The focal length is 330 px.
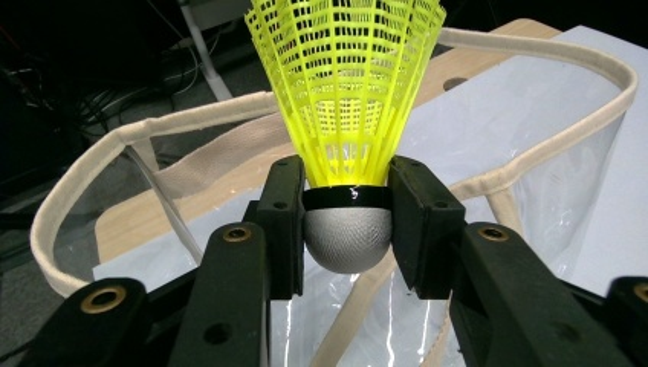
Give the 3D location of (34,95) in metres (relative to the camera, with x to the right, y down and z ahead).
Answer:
(-1.142, -0.348, 1.297)

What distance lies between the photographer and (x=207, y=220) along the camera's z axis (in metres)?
0.38

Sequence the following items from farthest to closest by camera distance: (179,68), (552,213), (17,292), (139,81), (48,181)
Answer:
(179,68), (139,81), (48,181), (17,292), (552,213)

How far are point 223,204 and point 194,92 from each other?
139.4cm

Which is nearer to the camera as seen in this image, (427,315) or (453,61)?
(427,315)

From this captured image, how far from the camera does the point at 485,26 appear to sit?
1383 millimetres

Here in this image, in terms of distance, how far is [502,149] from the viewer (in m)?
0.40

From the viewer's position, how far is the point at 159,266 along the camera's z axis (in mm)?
349

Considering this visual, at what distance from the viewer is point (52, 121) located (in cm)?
127.8

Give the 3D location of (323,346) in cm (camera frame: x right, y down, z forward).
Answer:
(0.0, 5.7, 11.7)

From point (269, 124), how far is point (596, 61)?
8.02 inches

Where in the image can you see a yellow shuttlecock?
(347, 98)

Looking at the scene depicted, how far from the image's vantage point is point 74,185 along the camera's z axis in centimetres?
14.8

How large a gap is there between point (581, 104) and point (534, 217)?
208mm

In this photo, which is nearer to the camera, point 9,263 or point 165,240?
point 165,240

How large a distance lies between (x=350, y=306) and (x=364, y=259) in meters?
0.05

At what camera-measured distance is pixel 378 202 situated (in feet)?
0.30

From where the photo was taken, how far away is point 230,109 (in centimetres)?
17.1
